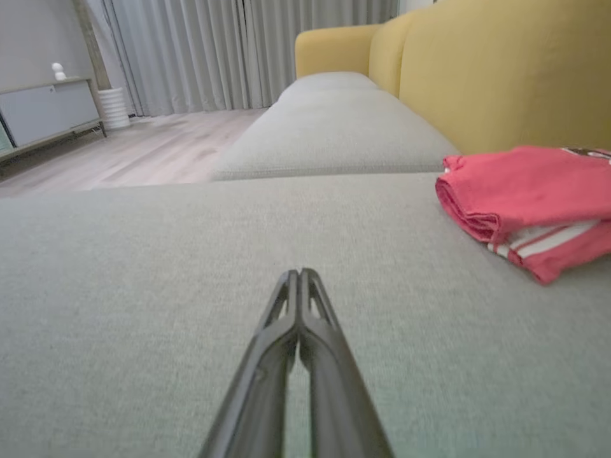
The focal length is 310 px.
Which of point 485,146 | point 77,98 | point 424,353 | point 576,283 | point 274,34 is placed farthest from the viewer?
point 274,34

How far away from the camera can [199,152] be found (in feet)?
6.876

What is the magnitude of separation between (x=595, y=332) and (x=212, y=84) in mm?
3918

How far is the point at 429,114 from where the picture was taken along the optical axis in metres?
0.989

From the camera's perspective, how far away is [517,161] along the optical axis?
0.998 feet

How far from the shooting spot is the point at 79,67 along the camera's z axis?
9.433 ft

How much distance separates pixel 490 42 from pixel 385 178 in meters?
0.424

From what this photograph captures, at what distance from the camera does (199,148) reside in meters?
2.187

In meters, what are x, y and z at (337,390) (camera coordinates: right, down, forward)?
(0.006, 0.033, 0.061)

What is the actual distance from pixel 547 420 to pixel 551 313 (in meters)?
0.081

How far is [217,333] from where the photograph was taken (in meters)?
0.202

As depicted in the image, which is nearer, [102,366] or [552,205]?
[102,366]

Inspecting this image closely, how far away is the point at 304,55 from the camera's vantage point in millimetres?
2593

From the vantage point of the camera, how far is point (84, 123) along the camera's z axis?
99.44 inches

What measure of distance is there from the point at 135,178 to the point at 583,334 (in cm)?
191.5

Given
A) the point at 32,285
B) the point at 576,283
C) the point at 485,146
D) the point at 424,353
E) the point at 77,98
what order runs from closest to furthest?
the point at 424,353 < the point at 576,283 < the point at 32,285 < the point at 485,146 < the point at 77,98

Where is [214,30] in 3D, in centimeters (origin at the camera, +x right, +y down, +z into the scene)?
(-93.5, -202.8, 329.7)

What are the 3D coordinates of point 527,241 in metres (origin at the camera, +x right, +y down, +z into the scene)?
(0.171, 0.010, 0.243)

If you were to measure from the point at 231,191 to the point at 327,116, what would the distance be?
0.559 metres

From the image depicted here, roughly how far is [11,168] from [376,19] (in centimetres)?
335.4

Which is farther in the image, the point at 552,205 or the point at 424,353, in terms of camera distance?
the point at 552,205

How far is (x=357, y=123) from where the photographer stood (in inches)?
30.92

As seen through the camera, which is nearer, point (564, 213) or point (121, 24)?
point (564, 213)
